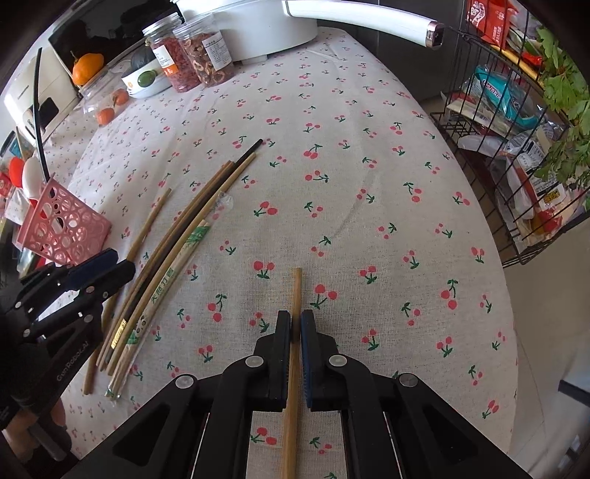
Question: Please report how much more distance separates the camera from the point at (221,236) than from the point at (320,413).
Answer: approximately 0.053 m

Question: Please report how much more distance separates the camera from the point at (150,98) than from the point at (396,328).
Answer: approximately 0.162 m

Question: Please report how much more distance separates the camera from the point at (146,181) than from the point at (142,304).
Answer: approximately 0.054 m

Question: i need the depth for the point at (342,243)
Answer: approximately 0.143 m

